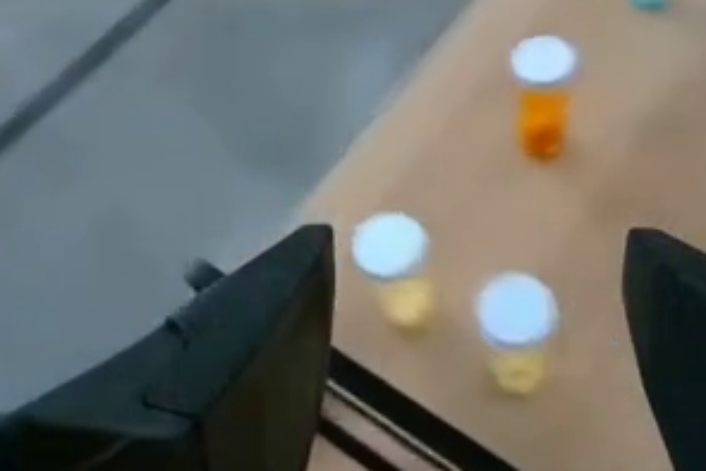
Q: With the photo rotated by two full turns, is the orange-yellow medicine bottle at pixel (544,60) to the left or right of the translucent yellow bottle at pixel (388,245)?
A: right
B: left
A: A
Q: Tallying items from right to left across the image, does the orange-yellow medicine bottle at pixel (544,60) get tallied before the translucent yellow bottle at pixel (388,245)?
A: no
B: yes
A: B
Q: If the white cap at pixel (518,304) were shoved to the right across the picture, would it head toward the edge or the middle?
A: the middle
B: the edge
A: B
